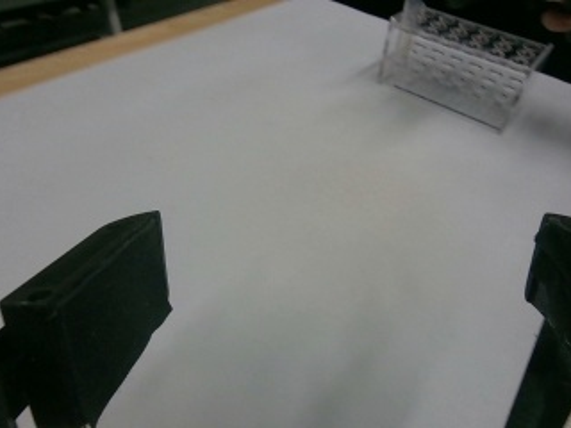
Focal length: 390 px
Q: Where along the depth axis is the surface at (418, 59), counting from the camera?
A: 42.8 cm.
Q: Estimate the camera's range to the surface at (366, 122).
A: 40.0 cm.
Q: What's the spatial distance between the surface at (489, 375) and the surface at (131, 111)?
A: 37.8 cm.
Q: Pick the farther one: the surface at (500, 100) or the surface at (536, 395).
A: The surface at (500, 100).
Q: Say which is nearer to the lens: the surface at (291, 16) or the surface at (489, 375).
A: The surface at (489, 375).
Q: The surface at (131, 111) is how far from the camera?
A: 39.2 cm.
